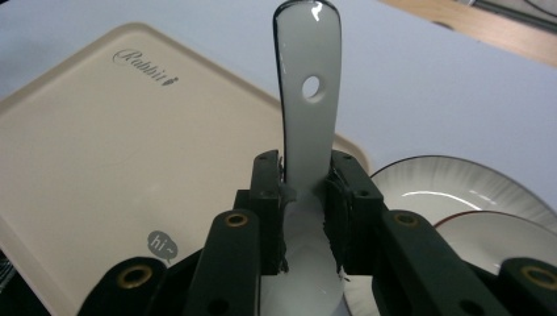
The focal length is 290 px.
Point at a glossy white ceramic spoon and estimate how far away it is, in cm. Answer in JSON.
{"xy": [306, 19], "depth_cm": 7.6}
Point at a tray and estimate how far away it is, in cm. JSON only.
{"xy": [135, 131], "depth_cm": 30.6}
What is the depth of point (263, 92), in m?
0.314
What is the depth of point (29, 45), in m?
0.379
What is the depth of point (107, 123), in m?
0.312
